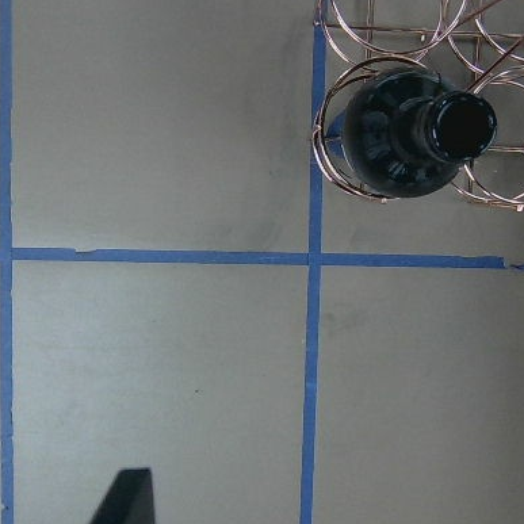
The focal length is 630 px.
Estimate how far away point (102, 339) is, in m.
0.503
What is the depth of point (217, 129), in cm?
49.2
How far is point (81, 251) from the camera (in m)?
0.497
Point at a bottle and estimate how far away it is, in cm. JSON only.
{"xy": [413, 127], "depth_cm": 27.2}
